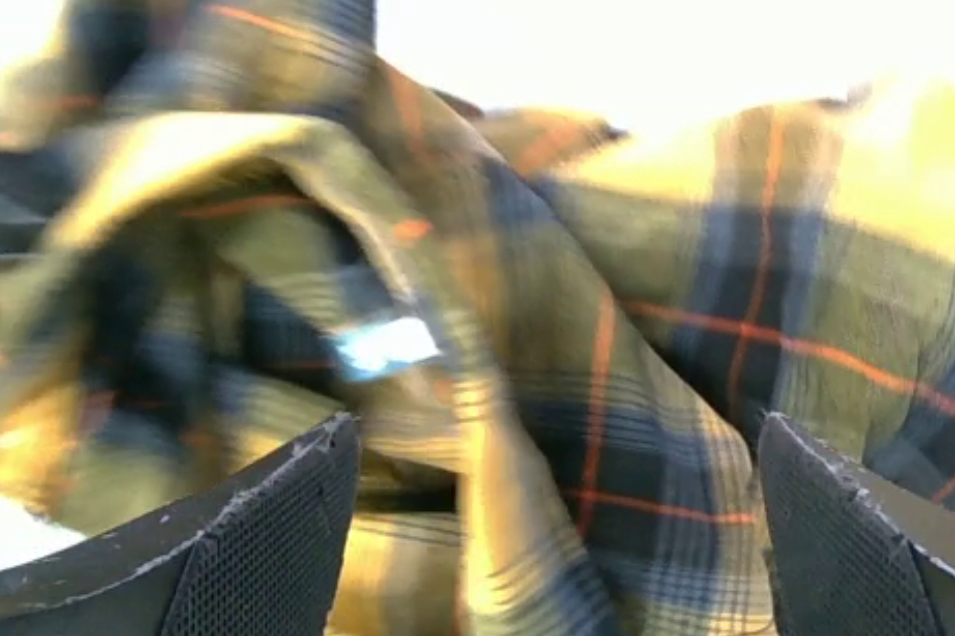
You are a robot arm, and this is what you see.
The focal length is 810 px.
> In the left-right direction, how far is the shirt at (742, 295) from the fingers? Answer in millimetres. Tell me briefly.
About 56 mm right, I think.
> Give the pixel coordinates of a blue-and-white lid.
I can't see the blue-and-white lid here.
